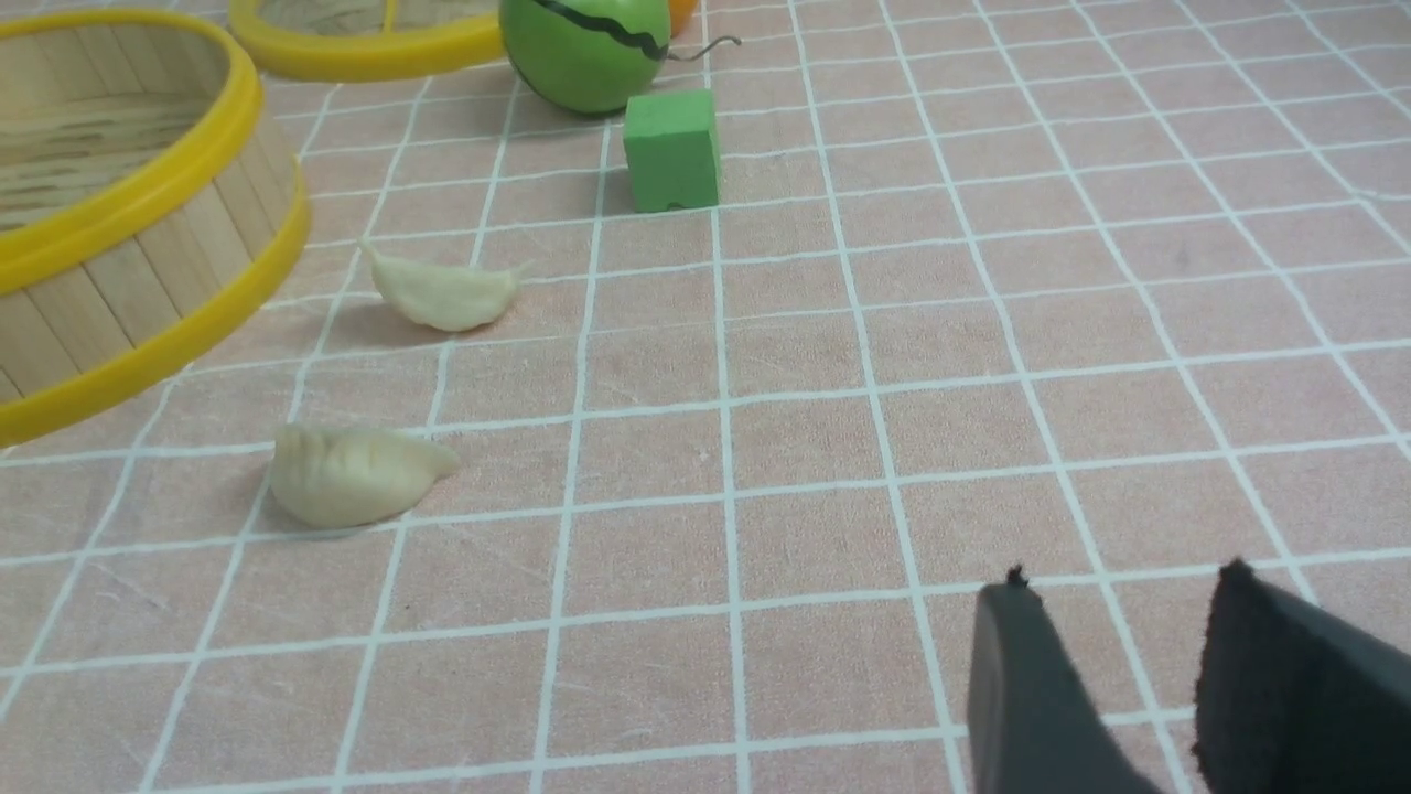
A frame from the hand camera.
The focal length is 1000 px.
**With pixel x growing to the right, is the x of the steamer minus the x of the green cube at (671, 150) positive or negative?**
negative

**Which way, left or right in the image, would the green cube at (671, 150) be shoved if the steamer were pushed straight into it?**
right

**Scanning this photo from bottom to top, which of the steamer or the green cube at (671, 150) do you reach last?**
the green cube

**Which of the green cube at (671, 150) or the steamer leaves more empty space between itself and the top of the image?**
the steamer

